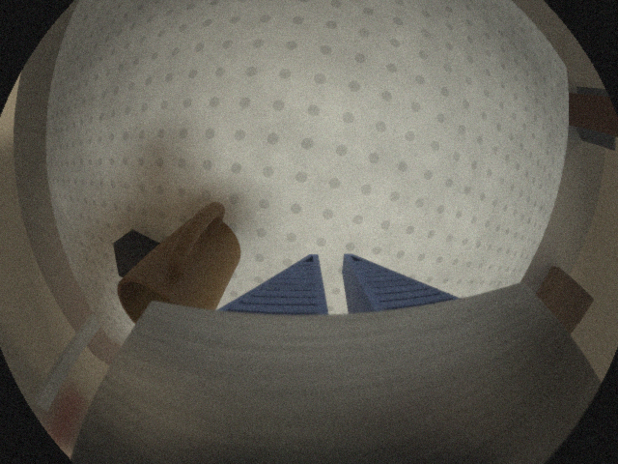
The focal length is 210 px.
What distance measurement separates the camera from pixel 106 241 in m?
0.18

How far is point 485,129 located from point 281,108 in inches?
7.76

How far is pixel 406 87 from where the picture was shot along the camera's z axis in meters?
0.12

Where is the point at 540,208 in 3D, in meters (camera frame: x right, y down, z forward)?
(0.348, -0.036, 0.163)

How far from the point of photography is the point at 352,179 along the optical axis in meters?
0.16

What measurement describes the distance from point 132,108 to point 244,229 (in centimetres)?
17.6

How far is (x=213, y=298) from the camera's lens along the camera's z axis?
124mm

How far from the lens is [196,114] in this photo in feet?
0.44

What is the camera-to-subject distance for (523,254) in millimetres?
197

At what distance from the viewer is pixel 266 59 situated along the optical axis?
11.7 centimetres

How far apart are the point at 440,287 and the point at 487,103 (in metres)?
0.22

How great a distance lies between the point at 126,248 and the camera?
0.494 feet

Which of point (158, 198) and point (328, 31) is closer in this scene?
point (328, 31)

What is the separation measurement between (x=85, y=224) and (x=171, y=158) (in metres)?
0.22

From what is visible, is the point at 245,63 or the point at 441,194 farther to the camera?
the point at 441,194

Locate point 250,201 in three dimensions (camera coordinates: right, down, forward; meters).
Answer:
(-0.049, -0.026, 0.167)

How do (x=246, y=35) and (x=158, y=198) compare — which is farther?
(x=158, y=198)
